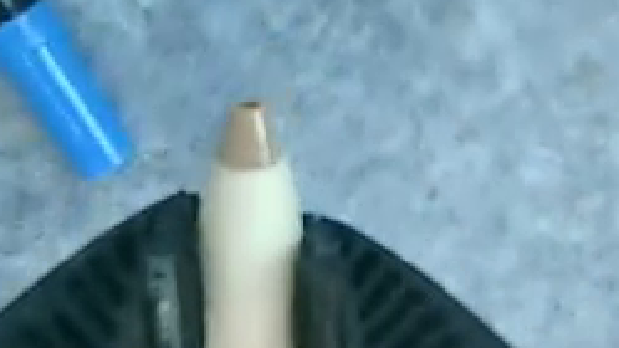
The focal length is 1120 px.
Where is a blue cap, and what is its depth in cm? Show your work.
Location: (33, 53)
Edge pixels: (12, 18), (108, 172)
Span in the image = √((108 − 12)² + (172 − 18)²) = 181 px
Actual span ≈ 2.5 cm
Distance from the camera = focal length × actual span / span in the image = 1120 × 2.5 / 181 = 15.5 cm
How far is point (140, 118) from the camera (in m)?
0.16
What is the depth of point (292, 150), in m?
0.16
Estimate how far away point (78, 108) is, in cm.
15.1
